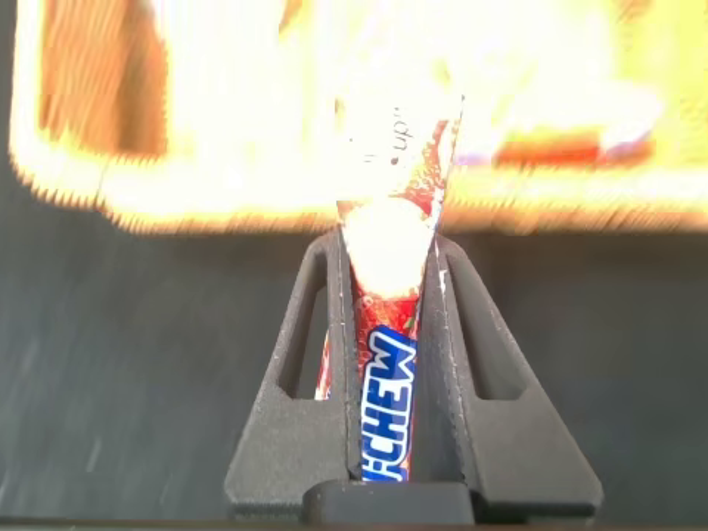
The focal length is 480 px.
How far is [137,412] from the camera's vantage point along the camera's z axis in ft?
0.773

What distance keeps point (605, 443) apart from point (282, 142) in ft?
0.723

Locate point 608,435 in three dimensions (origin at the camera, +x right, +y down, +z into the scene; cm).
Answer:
(12.6, 8.4, 23.7)

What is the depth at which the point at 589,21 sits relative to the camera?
0.839 feet

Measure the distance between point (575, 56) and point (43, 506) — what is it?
356 mm

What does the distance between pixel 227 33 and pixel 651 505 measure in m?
0.320

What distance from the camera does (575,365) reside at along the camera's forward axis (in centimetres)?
24.0

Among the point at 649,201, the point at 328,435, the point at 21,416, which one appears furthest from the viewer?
the point at 21,416

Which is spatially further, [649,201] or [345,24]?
[345,24]

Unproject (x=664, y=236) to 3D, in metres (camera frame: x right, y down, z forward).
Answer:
(0.160, -0.015, 0.247)

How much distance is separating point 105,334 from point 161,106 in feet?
0.390

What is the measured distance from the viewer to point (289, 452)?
0.078 meters

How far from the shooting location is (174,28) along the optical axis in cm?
24.8

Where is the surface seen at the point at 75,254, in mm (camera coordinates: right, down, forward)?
(-142, -6, 242)

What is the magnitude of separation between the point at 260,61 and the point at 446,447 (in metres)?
0.224

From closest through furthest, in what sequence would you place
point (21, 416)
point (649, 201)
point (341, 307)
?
1. point (341, 307)
2. point (649, 201)
3. point (21, 416)

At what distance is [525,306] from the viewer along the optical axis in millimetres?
243

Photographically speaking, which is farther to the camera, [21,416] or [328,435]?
[21,416]

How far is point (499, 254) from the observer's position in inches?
9.64

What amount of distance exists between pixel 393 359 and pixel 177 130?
184 millimetres

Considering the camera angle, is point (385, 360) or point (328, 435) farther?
point (385, 360)

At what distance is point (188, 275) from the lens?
0.793ft

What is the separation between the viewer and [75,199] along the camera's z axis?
0.244 metres
